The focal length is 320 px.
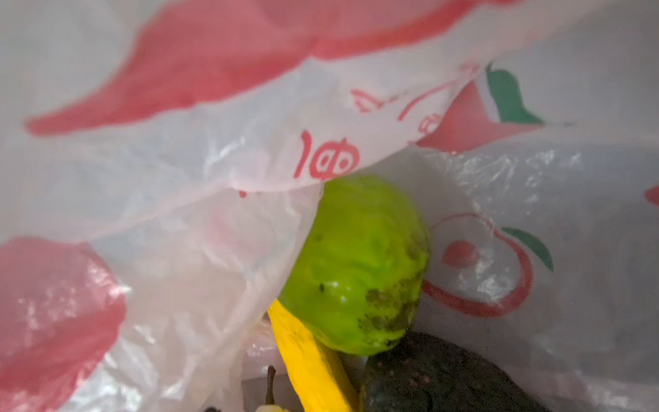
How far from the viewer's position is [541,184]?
163 millimetres

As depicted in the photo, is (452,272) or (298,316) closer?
(298,316)

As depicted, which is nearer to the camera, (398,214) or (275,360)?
(398,214)

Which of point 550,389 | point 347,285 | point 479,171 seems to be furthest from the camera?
point 479,171

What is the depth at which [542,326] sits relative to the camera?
0.151m

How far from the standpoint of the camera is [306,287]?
0.409 feet

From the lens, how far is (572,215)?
0.156 m

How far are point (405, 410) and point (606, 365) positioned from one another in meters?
0.090

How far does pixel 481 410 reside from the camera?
0.114m

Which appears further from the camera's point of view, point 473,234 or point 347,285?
point 473,234

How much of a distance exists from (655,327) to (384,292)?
11.4cm

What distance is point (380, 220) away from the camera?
12.3 centimetres

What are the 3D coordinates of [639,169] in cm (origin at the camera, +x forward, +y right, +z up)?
(15.3, 13.1, 1.3)

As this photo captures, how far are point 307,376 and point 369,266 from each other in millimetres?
71

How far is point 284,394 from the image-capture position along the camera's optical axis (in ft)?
0.573

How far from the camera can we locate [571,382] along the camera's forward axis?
0.143 metres

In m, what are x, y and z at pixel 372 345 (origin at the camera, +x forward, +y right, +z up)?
(0.123, 0.016, -0.051)

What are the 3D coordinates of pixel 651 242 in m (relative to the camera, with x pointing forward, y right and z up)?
(0.146, 0.132, -0.015)

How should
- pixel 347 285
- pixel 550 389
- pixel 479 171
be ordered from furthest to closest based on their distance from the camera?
pixel 479 171, pixel 550 389, pixel 347 285

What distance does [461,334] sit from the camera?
160 millimetres

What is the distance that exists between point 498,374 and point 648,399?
65 millimetres

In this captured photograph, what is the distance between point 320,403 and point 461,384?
0.065 metres

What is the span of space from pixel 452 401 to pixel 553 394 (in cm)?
6.0
